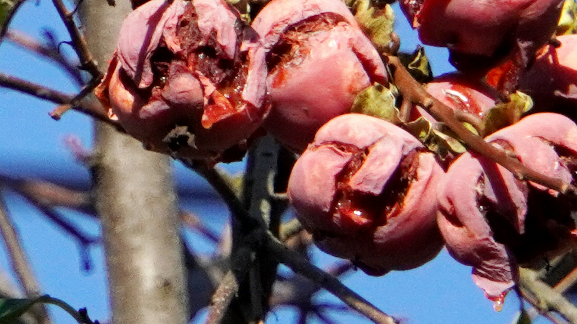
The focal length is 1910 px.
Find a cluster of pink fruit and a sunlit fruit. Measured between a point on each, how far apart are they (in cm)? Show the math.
Cluster of pink fruit: pixel (373, 157), depth ≈ 76.6 cm
Sunlit fruit: pixel (369, 194), depth ≈ 77.5 cm
Offset in the image plane ≈ 1.6 cm
Depth offset = 77.5 − 76.6 = 0.9 cm
Distance = √(offset in the image plane² + depth offset²) = √(1.6² + 0.9²) = 1.8 cm
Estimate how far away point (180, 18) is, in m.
0.777
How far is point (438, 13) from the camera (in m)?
0.785
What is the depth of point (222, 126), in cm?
77.4
